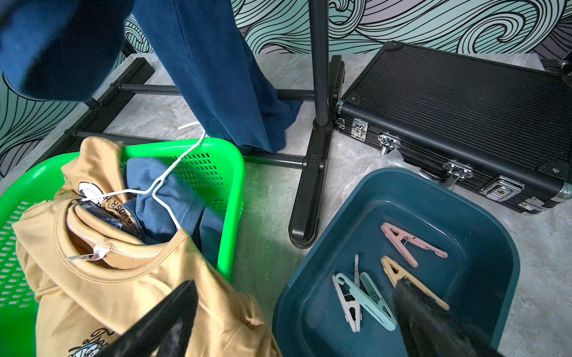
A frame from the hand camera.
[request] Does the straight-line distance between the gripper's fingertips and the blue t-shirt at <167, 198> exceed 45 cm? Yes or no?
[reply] No.
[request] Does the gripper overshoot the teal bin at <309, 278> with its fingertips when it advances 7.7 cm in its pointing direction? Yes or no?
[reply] No.
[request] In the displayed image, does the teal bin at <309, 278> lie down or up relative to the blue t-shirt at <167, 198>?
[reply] down
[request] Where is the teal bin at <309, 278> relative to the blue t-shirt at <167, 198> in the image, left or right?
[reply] right
